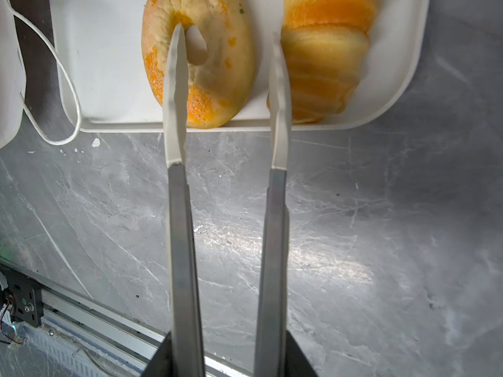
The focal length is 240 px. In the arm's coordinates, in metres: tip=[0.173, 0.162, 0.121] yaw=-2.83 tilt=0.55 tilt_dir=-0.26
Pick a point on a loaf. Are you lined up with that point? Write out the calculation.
Loaf: at (324, 59)
Going straight down, the gripper lands at: (224, 342)
Offset right in the image ≈ 0.023 m
Offset up in the image ≈ 0.117 m
Image right, in the arm's axes = (cos(yaw), sin(yaw)) = (cos(-2.83), sin(-2.83)) = (-0.952, -0.307)
Image up, in the arm's axes = (-sin(yaw), cos(yaw)) = (0.307, -0.952)
Move = offset right * image right + offset up * image up = 0.023 * (-0.952, -0.307) + 0.117 * (0.307, -0.952) = (0.014, -0.118) m
Target = tip + move = (0.173, 0.162) + (0.014, -0.118) = (0.187, 0.044) m
Distance to move = sqrt(0.014^2 + (-0.118)^2) = 0.119 m
Lined up (within 0.02 m)? 0.119 >= 0.02, so no
